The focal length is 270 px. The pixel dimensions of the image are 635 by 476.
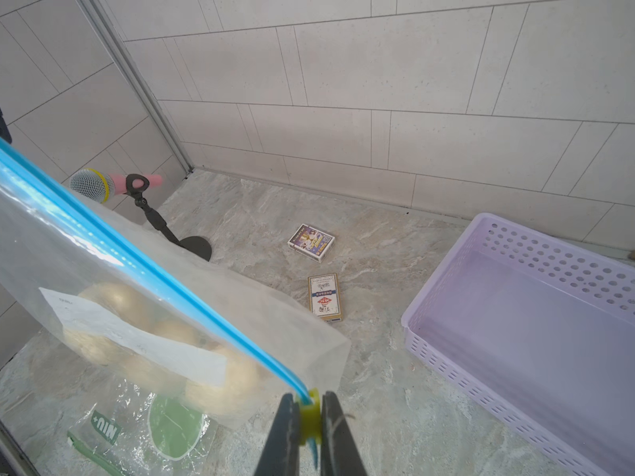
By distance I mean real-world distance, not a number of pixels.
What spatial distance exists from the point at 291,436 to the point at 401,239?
540 mm

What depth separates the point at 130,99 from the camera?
74.5 centimetres

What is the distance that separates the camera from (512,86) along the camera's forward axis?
1.359ft

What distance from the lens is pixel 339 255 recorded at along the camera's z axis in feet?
1.891

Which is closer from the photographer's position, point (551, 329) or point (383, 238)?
point (551, 329)

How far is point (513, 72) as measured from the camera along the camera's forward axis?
0.404 m

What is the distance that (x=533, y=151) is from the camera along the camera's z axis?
0.459 metres

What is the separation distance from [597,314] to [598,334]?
3.1cm

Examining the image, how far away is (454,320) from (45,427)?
29.79 inches

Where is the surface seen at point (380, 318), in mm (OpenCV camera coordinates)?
(112, 137, 477)

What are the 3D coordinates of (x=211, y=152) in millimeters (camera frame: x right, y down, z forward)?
(-333, -245, 835)

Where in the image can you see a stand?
(194, 248)

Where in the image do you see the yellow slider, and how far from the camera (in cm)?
(308, 416), 8.2 cm

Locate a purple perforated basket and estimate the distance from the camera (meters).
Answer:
[557,329], 0.418 meters

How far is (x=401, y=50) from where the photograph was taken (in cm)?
44.2

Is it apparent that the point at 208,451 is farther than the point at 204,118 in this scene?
No

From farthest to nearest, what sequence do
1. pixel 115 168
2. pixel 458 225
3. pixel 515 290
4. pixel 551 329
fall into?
1. pixel 115 168
2. pixel 458 225
3. pixel 515 290
4. pixel 551 329

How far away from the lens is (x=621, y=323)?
409mm

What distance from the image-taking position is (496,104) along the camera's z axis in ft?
1.435

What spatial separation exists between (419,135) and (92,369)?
77.3 centimetres
